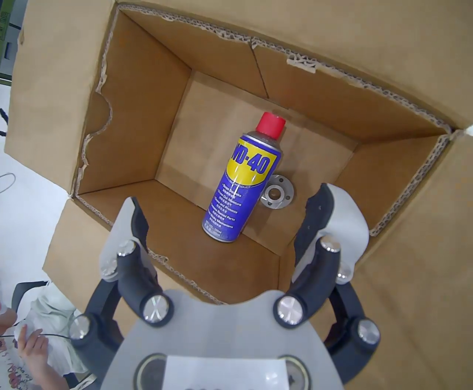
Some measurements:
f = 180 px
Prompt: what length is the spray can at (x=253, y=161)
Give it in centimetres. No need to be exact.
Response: Best guess, 20 cm.

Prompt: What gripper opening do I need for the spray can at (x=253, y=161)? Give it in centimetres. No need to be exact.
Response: Somewhere near 6 cm.

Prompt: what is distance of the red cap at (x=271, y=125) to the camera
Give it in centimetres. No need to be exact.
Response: Close to 23 cm.

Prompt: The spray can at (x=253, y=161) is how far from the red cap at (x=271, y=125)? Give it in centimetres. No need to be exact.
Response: Estimated: 6 cm.

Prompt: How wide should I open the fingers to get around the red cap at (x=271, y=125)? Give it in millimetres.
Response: 33 mm or so.

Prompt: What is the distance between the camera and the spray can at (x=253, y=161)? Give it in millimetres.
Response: About 228 mm from the camera.

